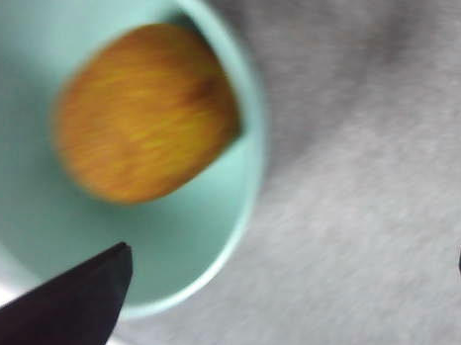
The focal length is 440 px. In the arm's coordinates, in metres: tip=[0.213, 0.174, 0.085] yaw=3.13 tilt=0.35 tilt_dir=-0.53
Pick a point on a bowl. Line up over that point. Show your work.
Bowl: at (53, 1)
Spot straight below the gripper: (343, 192)
Offset right in the picture ≈ -0.097 m
Offset up in the picture ≈ 0.071 m
Picture right, in the arm's axes = (cos(yaw), sin(yaw)) = (cos(3.13), sin(3.13)) = (-1.000, 0.012)
Picture up, in the arm's axes = (-sin(yaw), cos(yaw)) = (-0.012, -1.000)
Move = offset right × picture right + offset up × picture up = -0.097 × (-1.000, 0.012) + 0.071 × (-0.012, -1.000) = (0.096, -0.072) m
Goal = tip + move = (0.213, 0.174) + (0.096, -0.072) = (0.309, 0.102) m
Length of the move = √(0.096² + (-0.072)²) = 0.120 m
Lined up before the move (within 0.02 m)? 0.120 ≥ 0.02, so no
